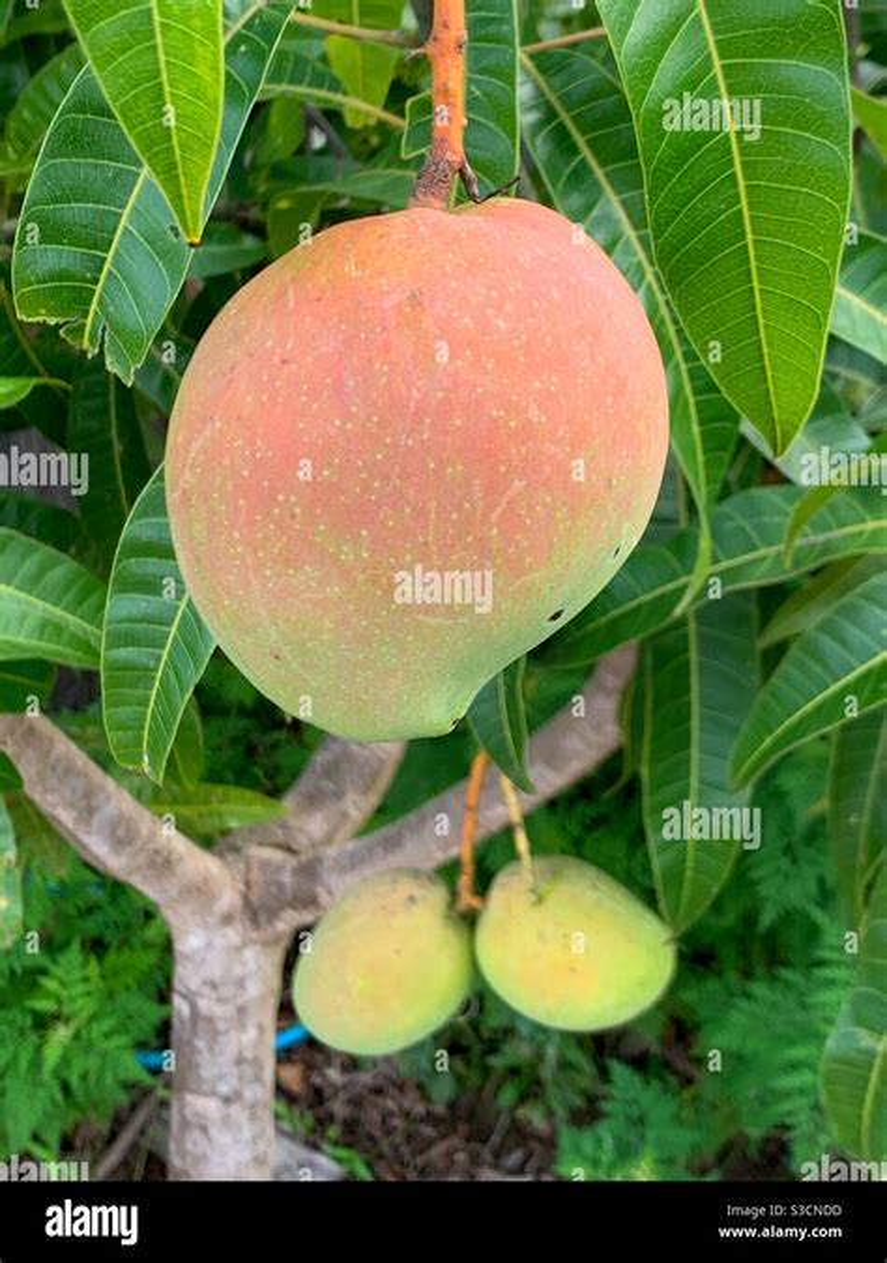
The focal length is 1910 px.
1. The large ripe mango — how wide is it in reality, in cm?
9.4 centimeters
